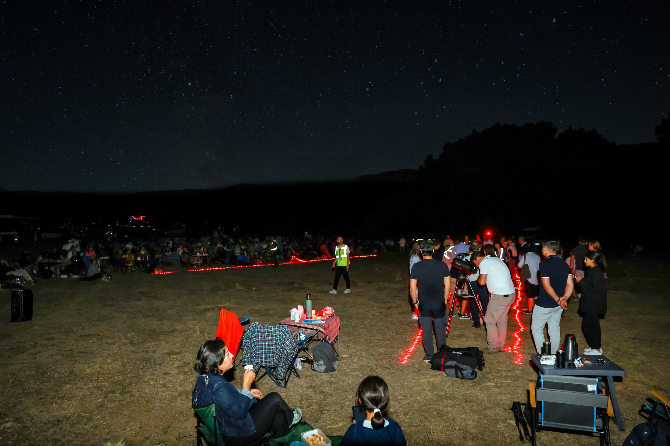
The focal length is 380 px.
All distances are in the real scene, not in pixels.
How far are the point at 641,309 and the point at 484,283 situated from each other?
20.9ft

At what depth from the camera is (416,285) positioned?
5.66m

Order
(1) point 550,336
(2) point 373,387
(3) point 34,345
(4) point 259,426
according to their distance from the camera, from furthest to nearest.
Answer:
(3) point 34,345 > (1) point 550,336 > (4) point 259,426 > (2) point 373,387

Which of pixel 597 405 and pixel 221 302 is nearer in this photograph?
pixel 597 405

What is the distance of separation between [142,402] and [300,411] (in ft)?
7.34

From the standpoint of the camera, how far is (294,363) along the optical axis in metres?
5.43

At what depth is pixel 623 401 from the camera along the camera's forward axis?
451 centimetres

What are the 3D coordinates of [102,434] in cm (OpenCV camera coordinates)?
(-249, 226, 403)

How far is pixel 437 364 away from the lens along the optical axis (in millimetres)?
5441

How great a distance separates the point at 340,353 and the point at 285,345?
1.65 metres

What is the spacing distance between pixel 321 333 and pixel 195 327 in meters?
3.42

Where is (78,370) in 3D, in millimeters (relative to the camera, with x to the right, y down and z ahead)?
(-3884, 2240, 5715)

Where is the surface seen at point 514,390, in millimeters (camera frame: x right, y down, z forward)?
(2311, 2156, 4863)

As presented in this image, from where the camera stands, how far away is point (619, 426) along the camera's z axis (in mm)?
3820

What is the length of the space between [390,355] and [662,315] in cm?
715

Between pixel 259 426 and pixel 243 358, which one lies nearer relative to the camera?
pixel 259 426

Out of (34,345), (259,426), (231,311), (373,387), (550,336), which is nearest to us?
(373,387)

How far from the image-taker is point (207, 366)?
10.2 ft

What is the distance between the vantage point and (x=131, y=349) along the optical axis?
664 centimetres

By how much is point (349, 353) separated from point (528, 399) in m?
2.86

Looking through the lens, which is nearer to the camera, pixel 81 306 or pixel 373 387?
pixel 373 387

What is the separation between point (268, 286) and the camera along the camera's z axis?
1295 cm

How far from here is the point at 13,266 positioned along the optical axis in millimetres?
13102
